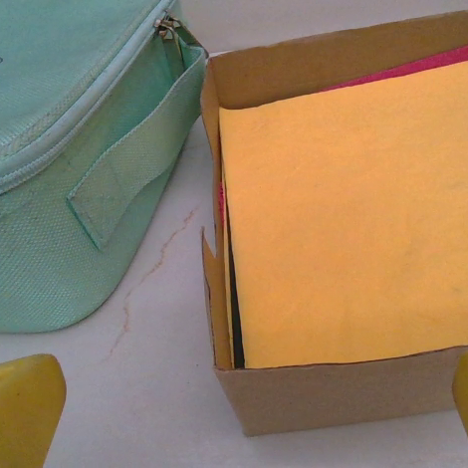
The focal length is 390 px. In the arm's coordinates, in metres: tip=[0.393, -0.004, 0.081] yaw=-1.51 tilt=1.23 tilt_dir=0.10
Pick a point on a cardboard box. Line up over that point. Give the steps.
Cardboard box: at (286, 398)
Going straight down, the gripper lands at: (277, 455)
Offset right in the image ≈ 0.005 m
Offset up in the image ≈ 0.006 m
Image right, in the arm's axes = (cos(yaw), sin(yaw)) = (cos(-1.51), sin(-1.51)) = (0.061, -0.998)
Image up, in the arm's axes = (-sin(yaw), cos(yaw)) = (0.998, 0.061)
Move = offset right × image right + offset up × image up = 0.005 × (0.061, -0.998) + 0.006 × (0.998, 0.061) = (0.006, -0.005) m
New position = tip + move = (0.393, -0.004) + (0.006, -0.005) = (0.399, -0.009) m
Distance to move = √(0.006² + (-0.005)²) = 0.008 m
Already lined up (within 0.02 m)? 0.008 < 0.02, so yes
